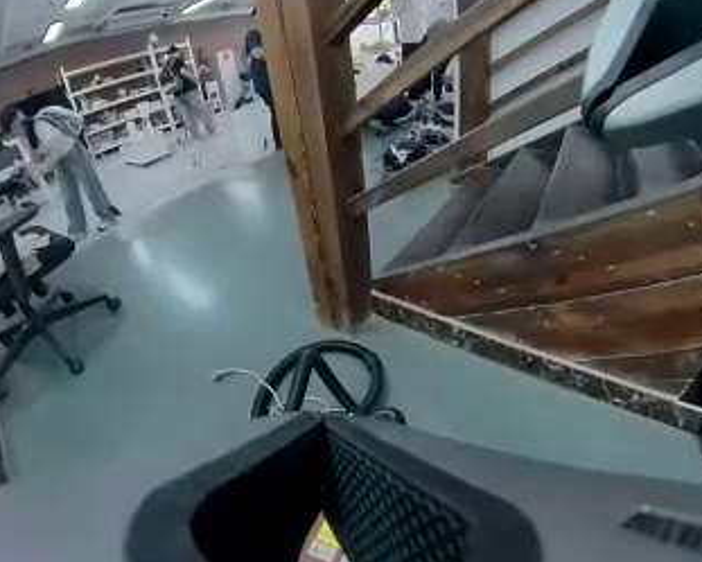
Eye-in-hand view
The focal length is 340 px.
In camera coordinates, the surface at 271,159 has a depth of 3.1 meters.
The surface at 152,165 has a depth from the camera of 4.3 meters.
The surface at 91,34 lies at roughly 3.9 meters from the camera.
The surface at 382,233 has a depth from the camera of 1.8 meters.
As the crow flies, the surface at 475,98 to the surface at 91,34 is 6.3 meters.
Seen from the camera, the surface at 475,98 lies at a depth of 1.8 meters.
